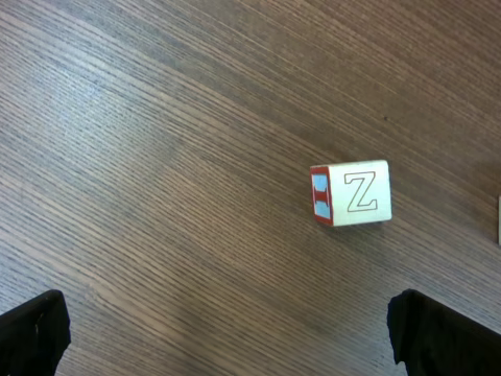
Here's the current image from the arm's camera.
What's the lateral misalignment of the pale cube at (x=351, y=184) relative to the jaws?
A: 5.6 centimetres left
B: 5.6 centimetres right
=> B
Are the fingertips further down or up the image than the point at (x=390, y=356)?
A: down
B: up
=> B
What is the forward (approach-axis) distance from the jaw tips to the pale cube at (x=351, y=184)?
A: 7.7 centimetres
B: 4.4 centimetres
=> A
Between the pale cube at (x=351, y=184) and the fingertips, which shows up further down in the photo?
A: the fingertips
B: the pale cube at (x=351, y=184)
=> A
